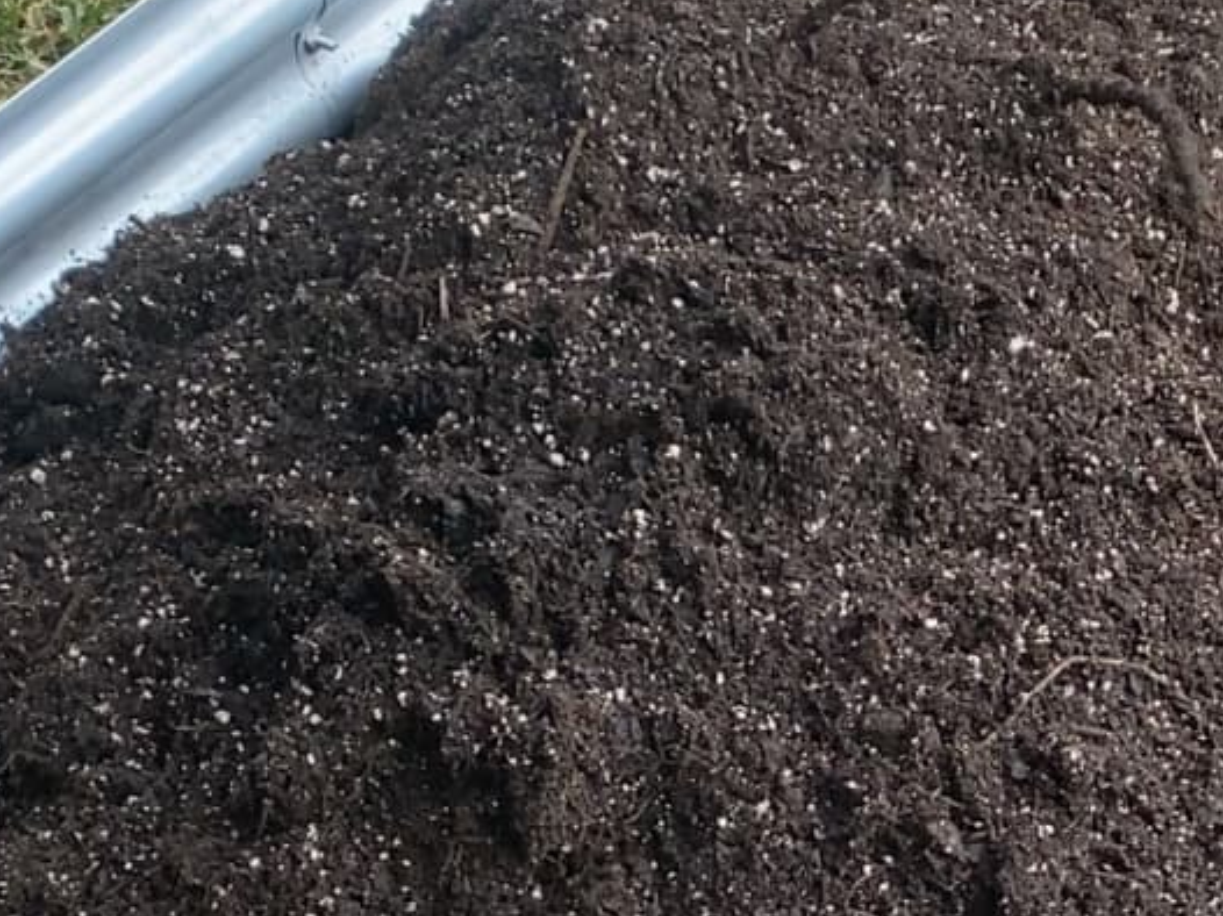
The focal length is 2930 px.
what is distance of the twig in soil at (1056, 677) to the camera I'd estimate 110.0 centimetres.
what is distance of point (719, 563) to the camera Depth: 109.7 centimetres.
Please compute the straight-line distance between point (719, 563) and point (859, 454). Somewhere around 6.8 centimetres.
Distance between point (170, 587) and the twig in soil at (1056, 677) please Estimated: 35.6 centimetres.
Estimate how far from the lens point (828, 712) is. It's 109.2 centimetres away.
